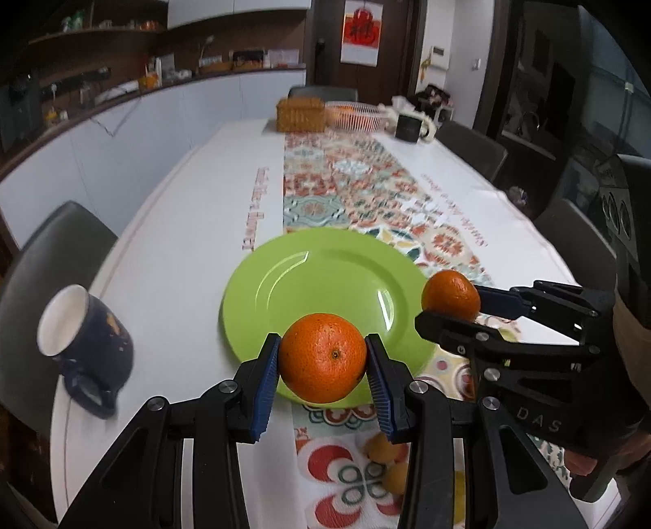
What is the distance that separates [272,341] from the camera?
10.2 cm

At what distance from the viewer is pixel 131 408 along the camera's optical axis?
0.163m

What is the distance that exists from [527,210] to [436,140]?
1673 mm

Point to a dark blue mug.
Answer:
[83, 342]

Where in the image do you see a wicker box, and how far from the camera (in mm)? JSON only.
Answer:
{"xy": [301, 113], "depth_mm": 674}

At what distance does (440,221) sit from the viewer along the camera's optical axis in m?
0.402

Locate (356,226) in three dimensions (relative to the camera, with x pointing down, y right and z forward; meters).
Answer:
(-0.074, 0.050, 0.367)

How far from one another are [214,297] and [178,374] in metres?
0.098

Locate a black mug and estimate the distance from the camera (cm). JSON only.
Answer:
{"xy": [409, 126], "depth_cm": 71.0}

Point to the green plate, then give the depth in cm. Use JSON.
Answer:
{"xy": [326, 280], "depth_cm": 28.3}

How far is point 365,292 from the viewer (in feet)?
0.901

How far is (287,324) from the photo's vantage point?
241mm

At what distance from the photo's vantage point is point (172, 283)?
272 millimetres

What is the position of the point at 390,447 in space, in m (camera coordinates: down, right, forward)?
(0.127, 0.051, 0.150)

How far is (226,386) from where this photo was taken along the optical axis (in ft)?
0.237

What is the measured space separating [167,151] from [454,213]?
5.172ft

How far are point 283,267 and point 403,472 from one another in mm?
239

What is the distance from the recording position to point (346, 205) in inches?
16.01

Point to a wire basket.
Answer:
(352, 115)

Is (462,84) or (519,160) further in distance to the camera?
(519,160)

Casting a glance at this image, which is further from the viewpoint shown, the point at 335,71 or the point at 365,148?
the point at 335,71
